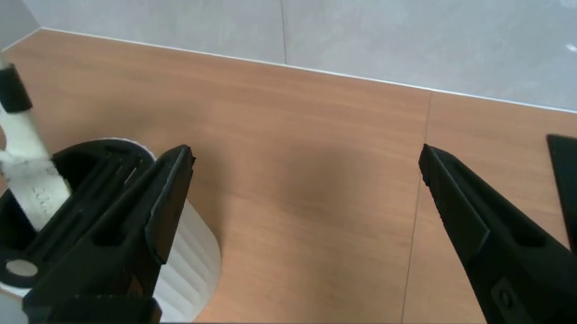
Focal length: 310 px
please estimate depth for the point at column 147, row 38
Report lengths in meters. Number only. 0.775
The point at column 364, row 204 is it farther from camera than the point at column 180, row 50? No.
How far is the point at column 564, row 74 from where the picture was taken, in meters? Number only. 0.510
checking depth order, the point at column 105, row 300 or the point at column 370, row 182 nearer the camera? point at column 105, row 300
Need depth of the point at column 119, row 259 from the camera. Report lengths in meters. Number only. 0.069
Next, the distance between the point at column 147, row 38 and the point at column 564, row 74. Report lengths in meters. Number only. 0.876
